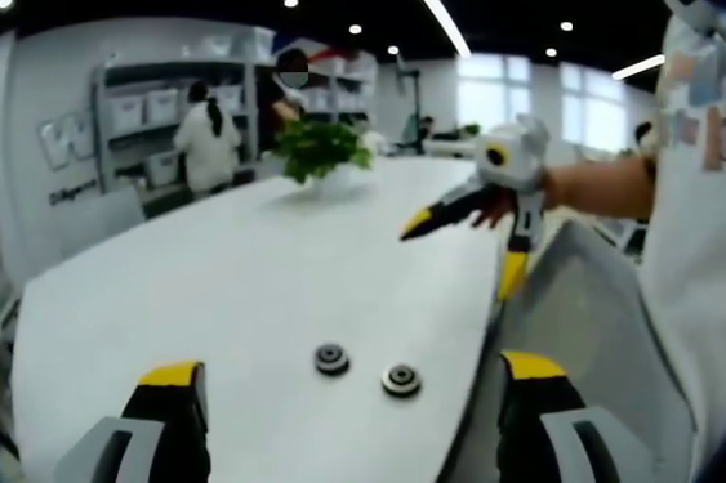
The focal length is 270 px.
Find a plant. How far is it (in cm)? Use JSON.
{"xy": [313, 147], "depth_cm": 86.0}
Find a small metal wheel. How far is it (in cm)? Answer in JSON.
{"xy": [330, 357], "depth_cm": 29.7}
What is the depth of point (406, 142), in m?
2.029
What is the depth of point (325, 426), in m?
0.229
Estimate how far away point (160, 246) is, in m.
0.674
